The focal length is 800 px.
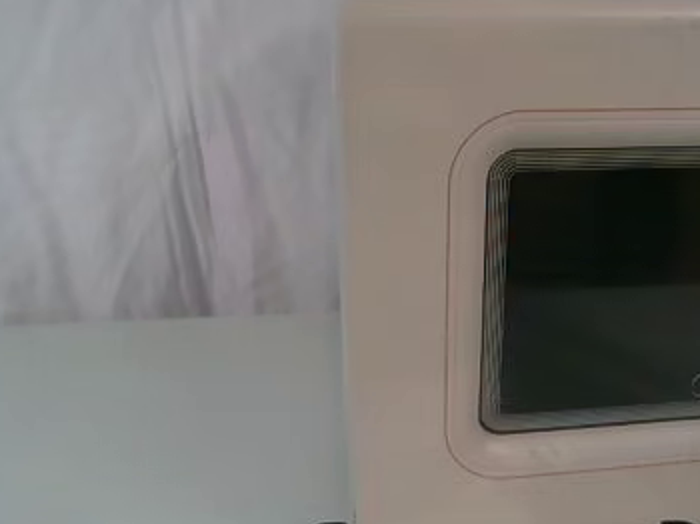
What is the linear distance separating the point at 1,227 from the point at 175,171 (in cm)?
14.8

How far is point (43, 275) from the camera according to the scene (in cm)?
70.0

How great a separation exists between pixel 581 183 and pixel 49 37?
0.484 m

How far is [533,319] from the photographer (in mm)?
316

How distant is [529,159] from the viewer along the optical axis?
28.3 centimetres

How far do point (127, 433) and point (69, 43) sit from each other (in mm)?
311

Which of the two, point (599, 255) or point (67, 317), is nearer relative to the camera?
point (599, 255)

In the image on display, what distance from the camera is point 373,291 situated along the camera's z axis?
30.3 cm

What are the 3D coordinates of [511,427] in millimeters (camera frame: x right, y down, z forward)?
(70, 72, 338)

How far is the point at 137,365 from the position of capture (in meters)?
0.585

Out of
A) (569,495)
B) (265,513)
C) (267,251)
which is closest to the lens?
(569,495)

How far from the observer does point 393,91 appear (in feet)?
0.893

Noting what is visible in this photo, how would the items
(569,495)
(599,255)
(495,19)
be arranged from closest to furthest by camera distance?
(495,19) → (599,255) → (569,495)

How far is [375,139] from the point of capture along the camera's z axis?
0.915 ft

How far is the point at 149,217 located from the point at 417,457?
1.360ft

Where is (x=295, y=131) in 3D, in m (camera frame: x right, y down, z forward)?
(-0.043, -0.106, 0.660)

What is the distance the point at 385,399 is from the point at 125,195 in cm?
41.8

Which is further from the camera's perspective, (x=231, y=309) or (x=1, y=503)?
(x=231, y=309)

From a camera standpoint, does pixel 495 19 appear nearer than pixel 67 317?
Yes

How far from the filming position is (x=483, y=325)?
312 millimetres

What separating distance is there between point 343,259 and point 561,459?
137mm

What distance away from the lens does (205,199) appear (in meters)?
0.680

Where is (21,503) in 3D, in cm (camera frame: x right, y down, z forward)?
(-17.5, 13.0, 45.0)
